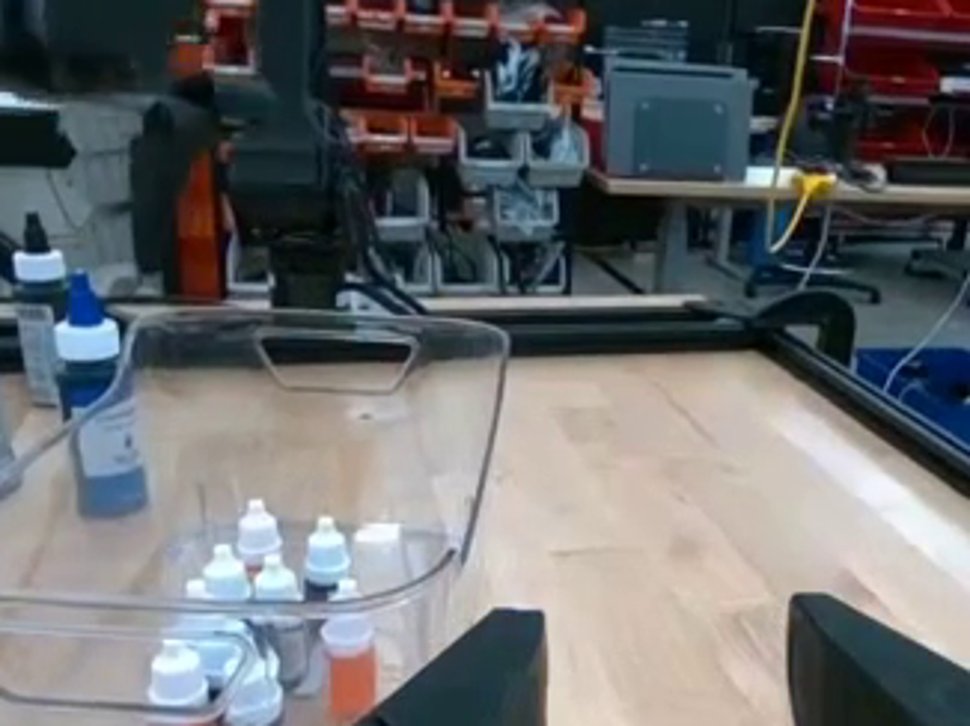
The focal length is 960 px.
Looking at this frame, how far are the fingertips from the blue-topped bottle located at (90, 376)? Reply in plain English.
The fingertips are 421mm from the blue-topped bottle located at (90, 376).
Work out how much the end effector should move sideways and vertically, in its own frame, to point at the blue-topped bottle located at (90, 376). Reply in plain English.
In the end effector's frame, pointing the fingers straight at the blue-topped bottle located at (90, 376) calls for a shift of 240mm left and 63mm down.
